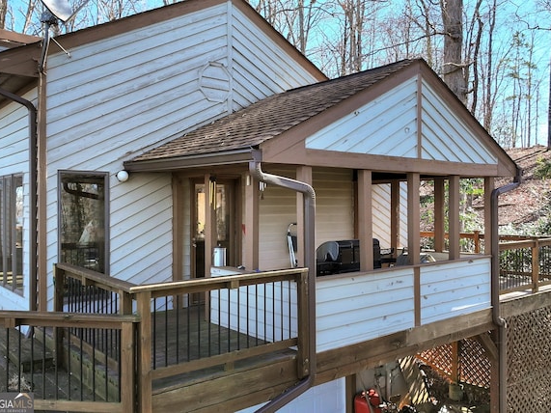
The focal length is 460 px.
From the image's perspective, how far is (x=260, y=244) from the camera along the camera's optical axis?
22.7ft

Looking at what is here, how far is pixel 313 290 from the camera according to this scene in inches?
176

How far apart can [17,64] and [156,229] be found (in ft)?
8.59

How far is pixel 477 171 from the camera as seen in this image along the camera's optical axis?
21.6 feet

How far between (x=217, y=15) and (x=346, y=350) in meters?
5.33

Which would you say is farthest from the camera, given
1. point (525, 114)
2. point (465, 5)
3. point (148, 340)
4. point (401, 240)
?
point (525, 114)

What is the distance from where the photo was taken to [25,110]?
5752 mm

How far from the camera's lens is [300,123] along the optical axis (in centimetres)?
463

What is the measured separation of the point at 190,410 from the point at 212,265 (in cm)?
233

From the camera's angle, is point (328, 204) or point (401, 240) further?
point (401, 240)

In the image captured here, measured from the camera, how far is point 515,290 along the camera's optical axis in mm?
7501

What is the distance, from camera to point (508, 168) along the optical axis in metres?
7.11

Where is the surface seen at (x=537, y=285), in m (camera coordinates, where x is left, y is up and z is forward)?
(-4.35, -1.30, 7.54)

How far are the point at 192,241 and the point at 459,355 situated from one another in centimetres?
572

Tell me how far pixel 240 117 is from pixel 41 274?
3.26 m

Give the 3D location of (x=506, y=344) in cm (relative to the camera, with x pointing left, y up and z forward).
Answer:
(-352, -211, 695)

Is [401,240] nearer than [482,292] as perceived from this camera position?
No

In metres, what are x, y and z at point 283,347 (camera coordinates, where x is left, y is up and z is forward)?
(-0.07, -1.31, 4.25)

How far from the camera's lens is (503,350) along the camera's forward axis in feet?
22.5

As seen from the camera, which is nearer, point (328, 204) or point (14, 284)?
point (14, 284)

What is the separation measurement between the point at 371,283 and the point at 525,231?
425 inches

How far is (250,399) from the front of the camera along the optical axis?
13.5 feet

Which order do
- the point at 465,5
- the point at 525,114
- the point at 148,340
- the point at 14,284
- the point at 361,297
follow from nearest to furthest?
1. the point at 148,340
2. the point at 361,297
3. the point at 14,284
4. the point at 465,5
5. the point at 525,114
